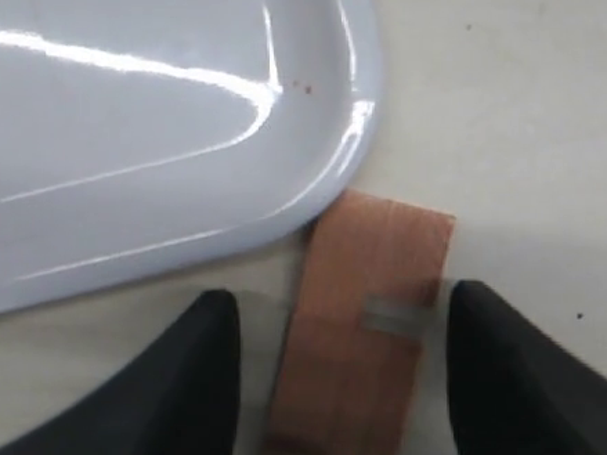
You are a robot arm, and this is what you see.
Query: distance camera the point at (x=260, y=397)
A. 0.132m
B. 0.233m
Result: A
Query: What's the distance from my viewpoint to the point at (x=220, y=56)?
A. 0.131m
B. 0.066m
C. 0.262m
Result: A
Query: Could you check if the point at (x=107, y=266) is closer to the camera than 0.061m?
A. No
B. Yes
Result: A
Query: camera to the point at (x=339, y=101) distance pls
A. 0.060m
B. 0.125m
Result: B
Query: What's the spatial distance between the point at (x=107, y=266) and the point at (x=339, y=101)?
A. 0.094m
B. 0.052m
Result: B
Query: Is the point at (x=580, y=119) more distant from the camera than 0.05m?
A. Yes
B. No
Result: A
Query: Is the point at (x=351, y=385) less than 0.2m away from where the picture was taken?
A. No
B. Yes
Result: B
